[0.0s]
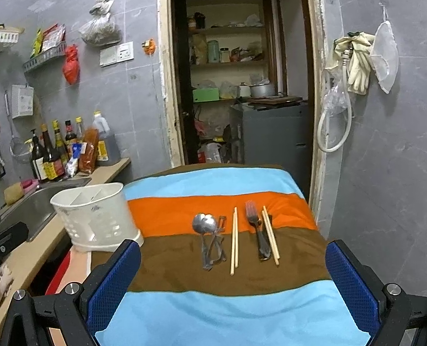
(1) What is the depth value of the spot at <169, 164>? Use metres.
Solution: 1.031 m
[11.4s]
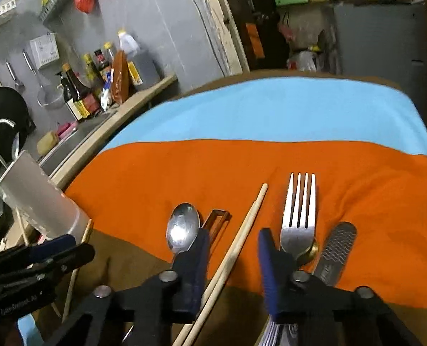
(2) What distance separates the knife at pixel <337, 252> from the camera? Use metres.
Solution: 0.122 m
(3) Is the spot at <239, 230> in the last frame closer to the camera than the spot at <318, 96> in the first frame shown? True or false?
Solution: true
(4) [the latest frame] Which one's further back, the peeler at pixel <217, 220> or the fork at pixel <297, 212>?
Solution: the peeler
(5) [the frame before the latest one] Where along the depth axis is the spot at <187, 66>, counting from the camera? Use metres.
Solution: 1.669 m
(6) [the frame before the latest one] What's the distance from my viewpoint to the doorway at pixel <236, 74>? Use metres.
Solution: 2.120 m
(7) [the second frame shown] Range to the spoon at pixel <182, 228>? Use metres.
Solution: 0.175 m
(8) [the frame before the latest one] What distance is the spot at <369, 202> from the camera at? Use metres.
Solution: 0.761 m
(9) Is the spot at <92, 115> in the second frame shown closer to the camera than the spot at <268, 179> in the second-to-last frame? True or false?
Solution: false
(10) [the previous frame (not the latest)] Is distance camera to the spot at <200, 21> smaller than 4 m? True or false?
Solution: true
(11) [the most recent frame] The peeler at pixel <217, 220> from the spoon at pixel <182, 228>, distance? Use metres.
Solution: 0.029 m
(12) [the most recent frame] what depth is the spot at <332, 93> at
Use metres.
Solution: 0.252 m
